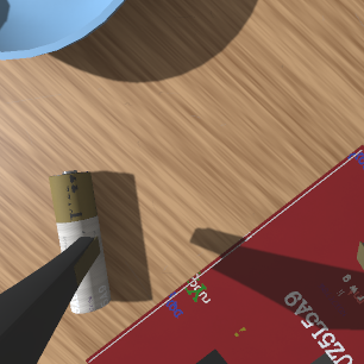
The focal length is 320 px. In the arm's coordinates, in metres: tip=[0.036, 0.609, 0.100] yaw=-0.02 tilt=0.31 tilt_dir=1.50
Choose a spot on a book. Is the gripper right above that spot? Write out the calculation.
Book: pixel (292, 311)
Where the gripper would land: (226, 229)
Gap right in the picture ≈ 0.033 m
Gap up in the picture ≈ -0.037 m
Picture right, in the arm's axes = (cos(yaw), sin(yaw)) = (cos(-0.02), sin(-0.02)) = (1.000, -0.020)
Picture up, in the arm's axes = (-sin(yaw), cos(yaw)) = (0.020, 1.000)
Move = gap right × picture right + gap up × picture up = 0.033 × (1.000, -0.020) + (-0.037) × (0.020, 1.000) = (0.032, -0.038) m
Target = tip + move = (0.036, 0.609) + (0.032, -0.038) = (0.068, 0.571) m
Length of the move = √(0.032² + (-0.038)²) = 0.050 m
Lined up (within 0.02 m)? 0.050 ≥ 0.02, so no
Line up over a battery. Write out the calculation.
Battery: pixel (75, 225)
Where the gripper would land: (226, 229)
Gap right in the picture ≈ -0.069 m
Gap up in the picture ≈ 0.005 m
Picture right, in the arm's axes = (cos(yaw), sin(yaw)) = (cos(-0.02), sin(-0.02)) = (1.000, -0.020)
Picture up, in the arm's axes = (-sin(yaw), cos(yaw)) = (0.020, 1.000)
Move = gap right × picture right + gap up × picture up = -0.069 × (1.000, -0.020) + 0.005 × (0.020, 1.000) = (-0.069, 0.006) m
Target = tip + move = (0.036, 0.609) + (-0.069, 0.006) = (-0.033, 0.615) m
Length of the move = √((-0.069)² + 0.006²) = 0.069 m
Lined up already (within 0.02 m)? 0.069 ≥ 0.02, so no
